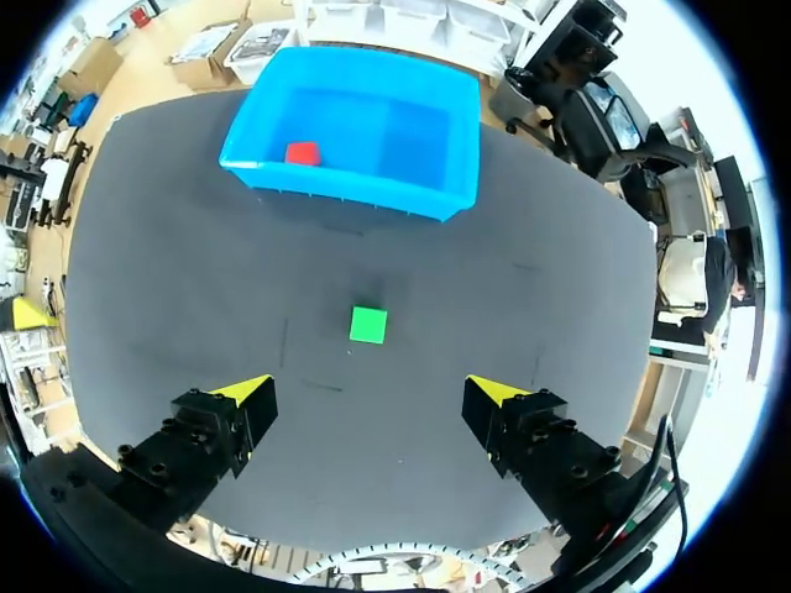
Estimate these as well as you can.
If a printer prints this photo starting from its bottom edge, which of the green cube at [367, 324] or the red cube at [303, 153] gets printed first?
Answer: The green cube.
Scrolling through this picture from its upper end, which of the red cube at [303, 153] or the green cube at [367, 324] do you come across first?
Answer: The red cube.
